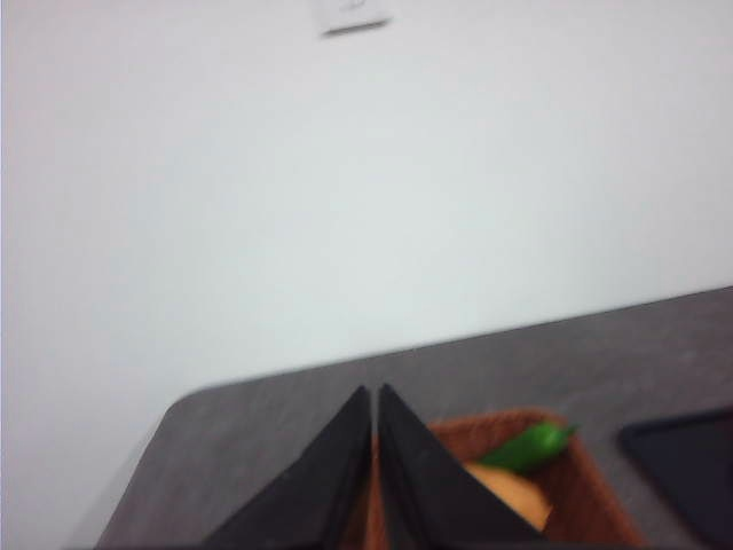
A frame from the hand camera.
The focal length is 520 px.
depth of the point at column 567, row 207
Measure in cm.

The camera is 76.4 centimetres from the point at column 567, row 207.

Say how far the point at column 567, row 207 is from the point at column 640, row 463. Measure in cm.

The distance is about 38.5 centimetres.

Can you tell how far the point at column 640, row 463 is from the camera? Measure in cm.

It's about 50.0 centimetres away.

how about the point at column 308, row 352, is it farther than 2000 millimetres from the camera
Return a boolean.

False

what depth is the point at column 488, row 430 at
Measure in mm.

The camera is 505 millimetres from the point at column 488, row 430.

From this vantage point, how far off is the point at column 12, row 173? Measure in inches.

It's about 26.3 inches away.

